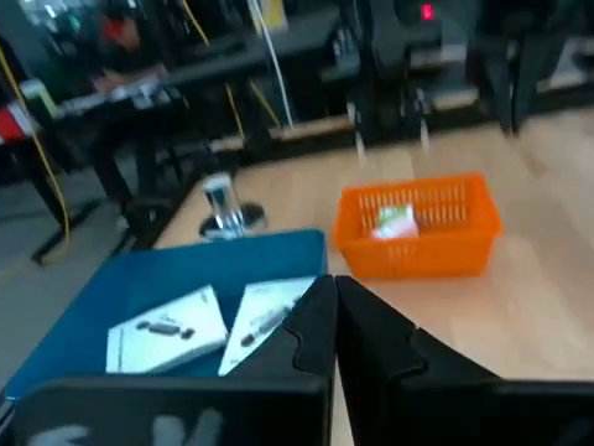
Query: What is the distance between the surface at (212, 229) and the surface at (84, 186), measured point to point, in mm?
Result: 3416
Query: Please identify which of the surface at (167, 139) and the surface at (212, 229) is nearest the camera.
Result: surface at (212, 229)
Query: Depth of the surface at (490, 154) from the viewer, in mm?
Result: 591
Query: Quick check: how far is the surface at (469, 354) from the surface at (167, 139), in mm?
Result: 2791
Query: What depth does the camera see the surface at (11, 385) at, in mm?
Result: 308
